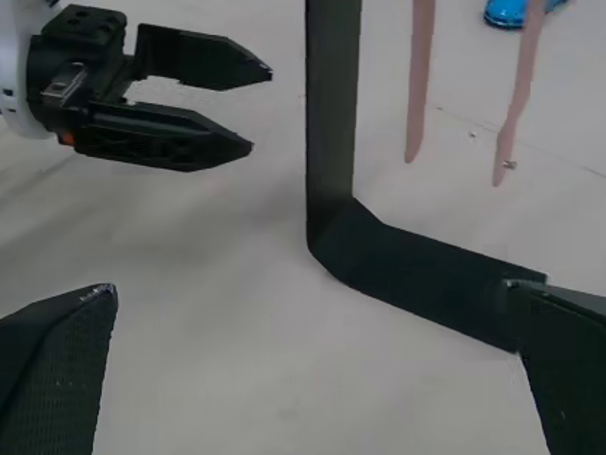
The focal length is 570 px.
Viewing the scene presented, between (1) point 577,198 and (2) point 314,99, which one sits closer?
(2) point 314,99

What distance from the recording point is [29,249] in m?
0.342

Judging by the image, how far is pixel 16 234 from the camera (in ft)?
1.155

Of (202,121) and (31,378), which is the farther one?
(202,121)

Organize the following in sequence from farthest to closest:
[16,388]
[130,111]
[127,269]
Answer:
[127,269]
[130,111]
[16,388]

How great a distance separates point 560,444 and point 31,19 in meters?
0.269

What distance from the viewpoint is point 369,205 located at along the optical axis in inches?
14.08

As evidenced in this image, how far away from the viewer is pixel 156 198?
1.211ft

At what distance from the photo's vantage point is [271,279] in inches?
12.54

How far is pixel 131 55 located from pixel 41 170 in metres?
0.142

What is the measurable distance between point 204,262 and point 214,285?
19 mm

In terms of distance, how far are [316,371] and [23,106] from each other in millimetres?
189

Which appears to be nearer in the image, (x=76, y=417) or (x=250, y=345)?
(x=76, y=417)

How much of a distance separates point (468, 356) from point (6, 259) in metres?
0.270

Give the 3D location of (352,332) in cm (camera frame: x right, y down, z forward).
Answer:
(2.5, 5.3, 29.3)

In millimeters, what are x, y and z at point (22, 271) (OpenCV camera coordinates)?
(-168, 26, 329)

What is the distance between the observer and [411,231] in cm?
33.6

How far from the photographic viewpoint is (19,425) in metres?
0.060

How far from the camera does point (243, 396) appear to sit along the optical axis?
26.9 centimetres

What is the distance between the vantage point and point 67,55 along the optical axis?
0.264m

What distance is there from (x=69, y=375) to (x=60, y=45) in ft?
0.760

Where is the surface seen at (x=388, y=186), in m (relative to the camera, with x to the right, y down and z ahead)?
(0.054, -0.025, 0.368)

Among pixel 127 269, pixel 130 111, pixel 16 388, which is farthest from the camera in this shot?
pixel 127 269
